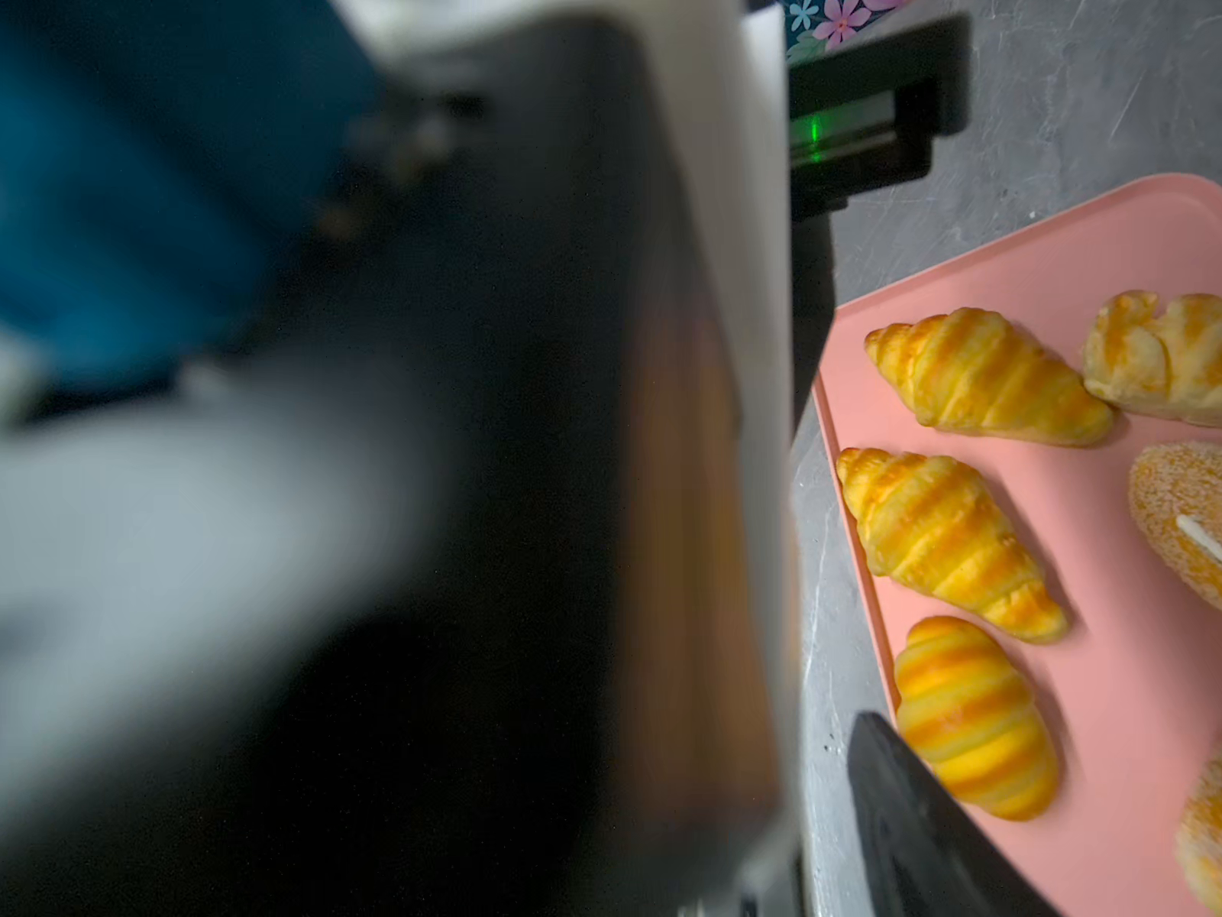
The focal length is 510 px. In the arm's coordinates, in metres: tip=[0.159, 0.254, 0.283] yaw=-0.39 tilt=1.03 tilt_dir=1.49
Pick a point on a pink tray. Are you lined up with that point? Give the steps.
Pink tray: at (1155, 673)
Going straight down, the gripper lands at: (879, 732)
Gap right in the picture: about 0.140 m
Gap up in the picture: about 0.023 m
Picture right, in the arm's axes = (cos(yaw), sin(yaw)) = (cos(-0.39), sin(-0.39)) = (0.925, -0.380)
Picture up, in the arm's axes = (-sin(yaw), cos(yaw)) = (0.380, 0.925)
Move = gap right * picture right + gap up * picture up = 0.140 * (0.925, -0.380) + 0.023 * (0.380, 0.925) = (0.138, -0.032) m
Target = tip + move = (0.159, 0.254) + (0.138, -0.032) = (0.297, 0.222) m
Distance to move = sqrt(0.138^2 + (-0.032)^2) = 0.142 m
Lined up (within 0.02 m)? 0.142 >= 0.02, so no
